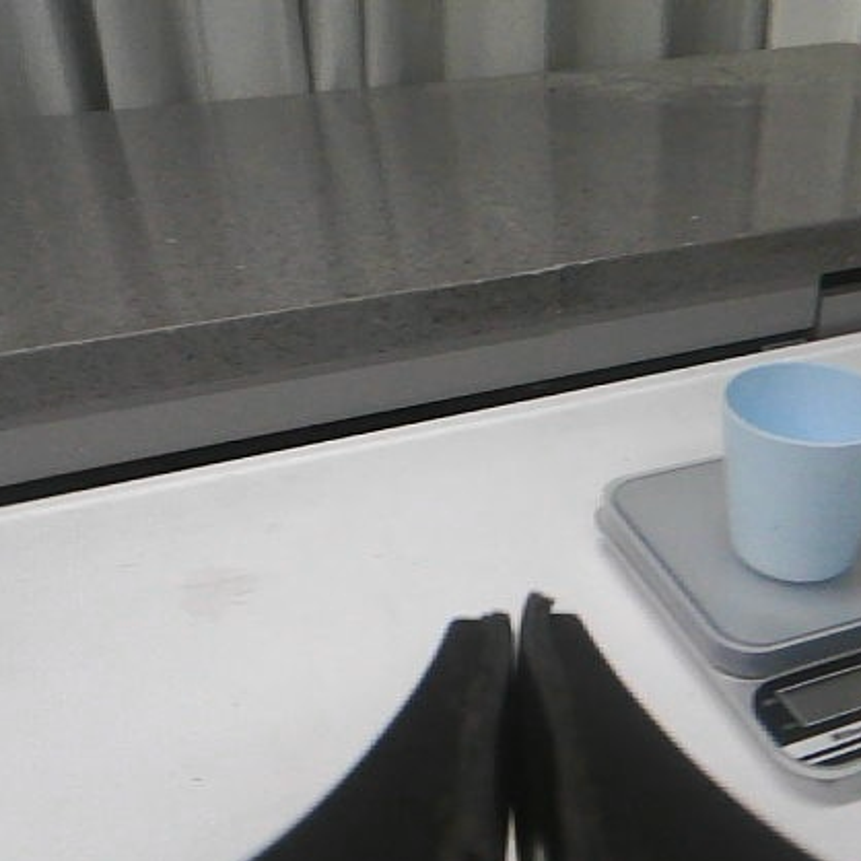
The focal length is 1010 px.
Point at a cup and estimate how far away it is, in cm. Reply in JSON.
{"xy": [804, 470], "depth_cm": 42.9}
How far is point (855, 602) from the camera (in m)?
0.46
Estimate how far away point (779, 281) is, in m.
0.72
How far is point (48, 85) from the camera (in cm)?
103.7
